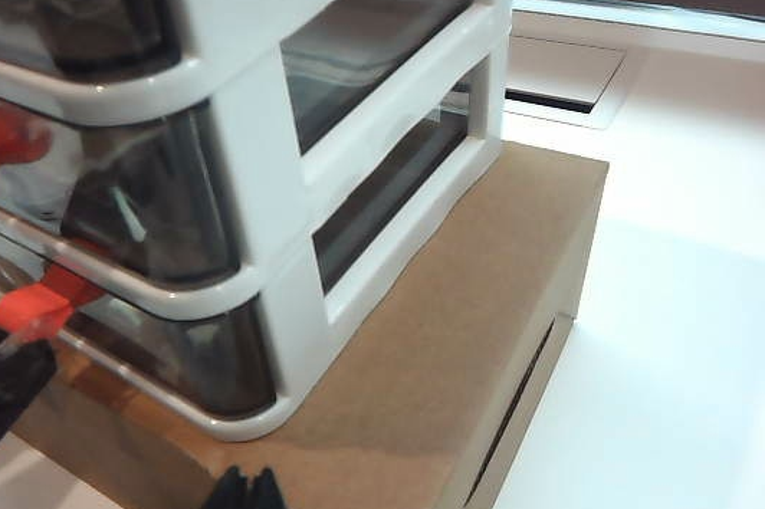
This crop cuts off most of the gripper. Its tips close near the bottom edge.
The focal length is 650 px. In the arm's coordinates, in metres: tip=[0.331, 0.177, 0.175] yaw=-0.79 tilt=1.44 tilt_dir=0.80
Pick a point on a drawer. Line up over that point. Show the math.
Drawer: pixel (168, 200)
Spot straight below the gripper: below the image
Gap right in the image ≈ -0.019 m
Gap up in the image ≈ 0.051 m
Image right, in the arm's axes = (cos(yaw), sin(yaw)) = (cos(-0.79), sin(-0.79)) = (0.704, -0.710)
Image up, in the arm's axes = (-sin(yaw), cos(yaw)) = (0.710, 0.704)
Move = gap right * image right + gap up * image up = -0.019 * (0.704, -0.710) + 0.051 * (0.710, 0.704) = (0.023, 0.049) m
Target = tip + move = (0.331, 0.177) + (0.023, 0.049) = (0.354, 0.226) m
Distance to move = sqrt(0.023^2 + 0.049^2) = 0.054 m
Lined up to begin with (within 0.02 m)? 0.054 >= 0.02, so no
